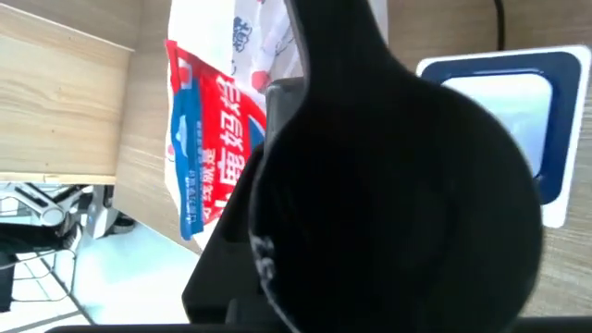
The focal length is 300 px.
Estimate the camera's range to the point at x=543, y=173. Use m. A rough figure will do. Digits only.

0.21

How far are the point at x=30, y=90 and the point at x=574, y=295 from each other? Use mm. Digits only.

732

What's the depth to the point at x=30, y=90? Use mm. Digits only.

506

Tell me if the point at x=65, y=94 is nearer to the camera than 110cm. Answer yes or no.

yes

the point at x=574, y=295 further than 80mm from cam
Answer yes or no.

yes

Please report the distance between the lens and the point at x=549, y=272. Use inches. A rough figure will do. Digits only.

8

